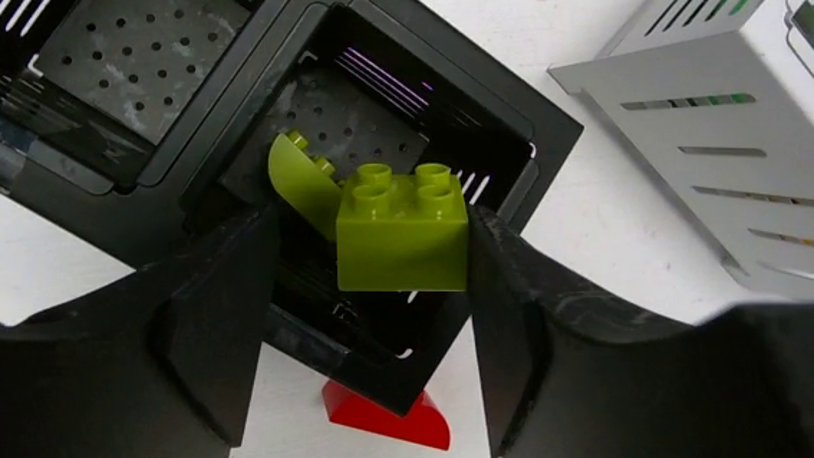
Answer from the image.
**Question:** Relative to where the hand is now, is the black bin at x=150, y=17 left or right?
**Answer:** I'm going with left.

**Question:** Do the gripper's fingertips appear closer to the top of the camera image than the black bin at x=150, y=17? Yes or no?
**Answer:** No.

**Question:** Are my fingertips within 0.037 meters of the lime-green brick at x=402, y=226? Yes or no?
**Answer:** yes

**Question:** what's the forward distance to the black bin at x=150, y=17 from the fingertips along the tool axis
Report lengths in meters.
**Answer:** About 0.119 meters.

